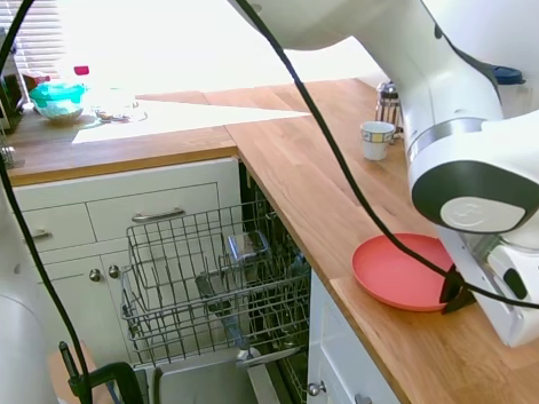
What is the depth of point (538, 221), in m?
0.410
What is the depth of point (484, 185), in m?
0.365
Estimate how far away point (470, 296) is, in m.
0.558
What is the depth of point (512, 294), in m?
0.464
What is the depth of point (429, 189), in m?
0.387
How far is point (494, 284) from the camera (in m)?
0.504
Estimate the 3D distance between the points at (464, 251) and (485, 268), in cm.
3.7
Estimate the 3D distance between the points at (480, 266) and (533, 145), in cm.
19.5
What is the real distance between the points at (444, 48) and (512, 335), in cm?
31.0
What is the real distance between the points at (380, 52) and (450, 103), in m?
0.080
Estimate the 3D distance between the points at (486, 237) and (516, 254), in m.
0.033
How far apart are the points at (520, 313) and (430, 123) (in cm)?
22.0
